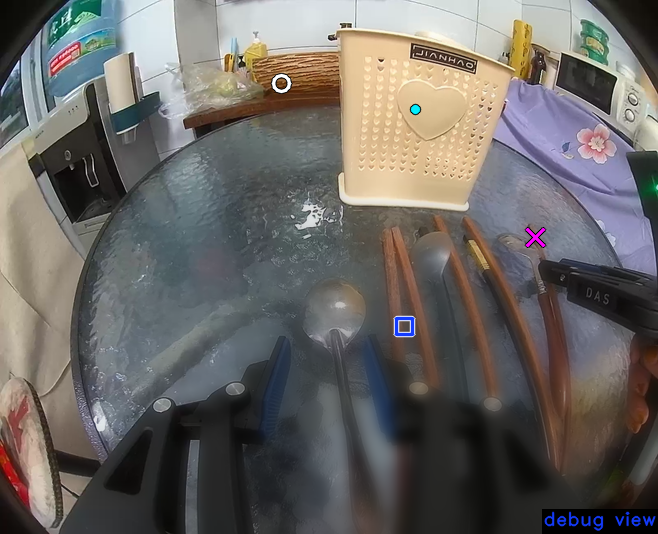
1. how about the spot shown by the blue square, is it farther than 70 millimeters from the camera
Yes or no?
yes
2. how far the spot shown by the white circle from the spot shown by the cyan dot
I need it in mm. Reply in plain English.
distance from the spot shown by the white circle to the spot shown by the cyan dot is roughly 673 millimeters
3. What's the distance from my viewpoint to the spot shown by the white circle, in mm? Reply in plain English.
The image puts the spot shown by the white circle at a depth of 592 millimeters.
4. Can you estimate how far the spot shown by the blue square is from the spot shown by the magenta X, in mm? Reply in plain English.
In the real scene, the spot shown by the magenta X and the spot shown by the blue square are separated by 195 millimeters, point to point.
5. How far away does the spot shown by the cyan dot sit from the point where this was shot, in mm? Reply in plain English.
The distance between the camera and the spot shown by the cyan dot comes out to 151 millimeters.
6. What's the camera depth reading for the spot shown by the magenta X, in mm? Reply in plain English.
Measured from the camera, the spot shown by the magenta X is 199 millimeters away.
